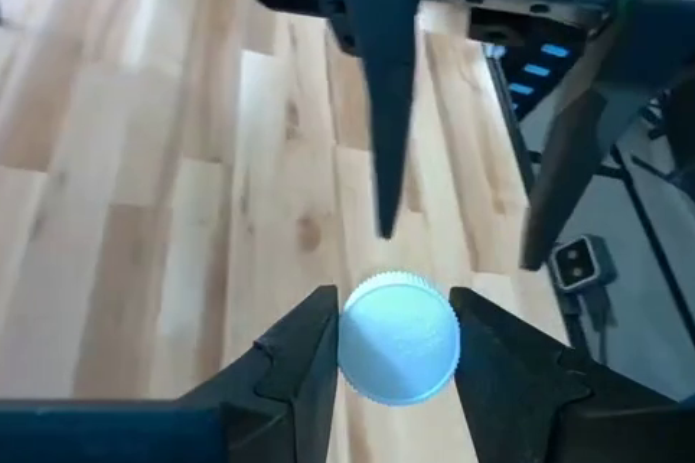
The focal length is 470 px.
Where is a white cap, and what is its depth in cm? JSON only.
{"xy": [397, 338], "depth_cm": 9.6}
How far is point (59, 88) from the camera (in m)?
0.368
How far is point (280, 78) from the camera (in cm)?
46.0
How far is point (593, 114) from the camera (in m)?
0.145
